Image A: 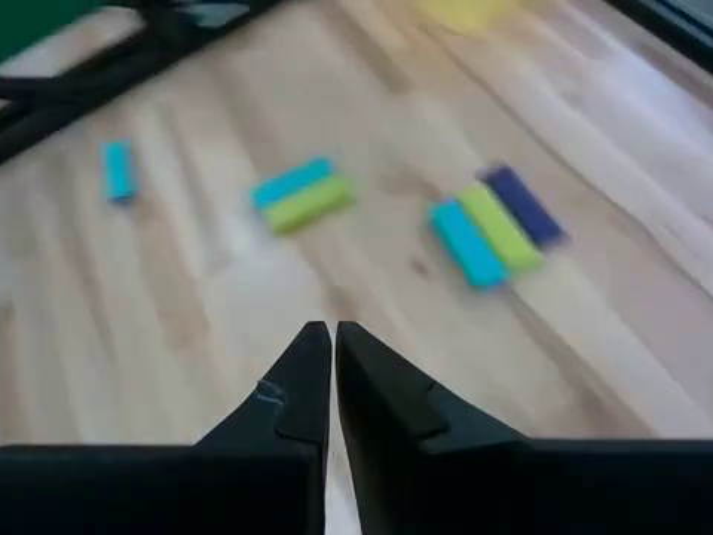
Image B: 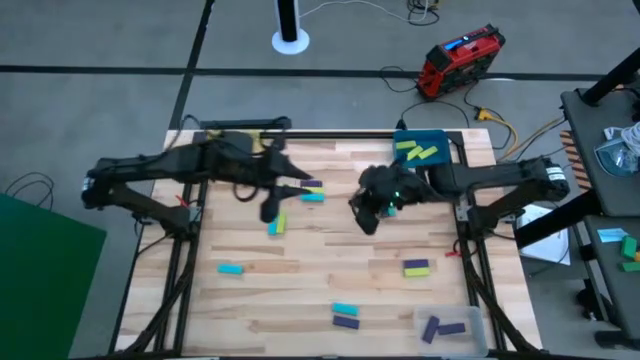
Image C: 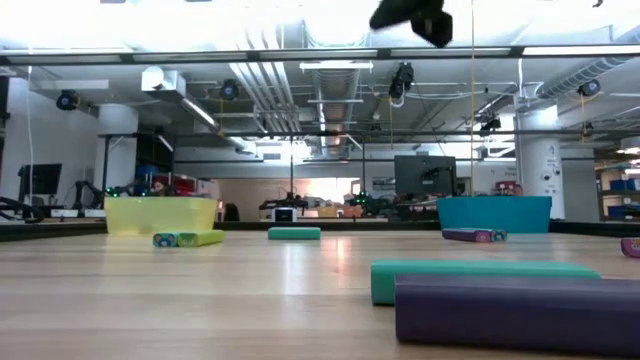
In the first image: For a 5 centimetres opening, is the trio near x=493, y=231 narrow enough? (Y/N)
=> N
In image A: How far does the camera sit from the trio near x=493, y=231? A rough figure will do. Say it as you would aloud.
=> thirty-six centimetres
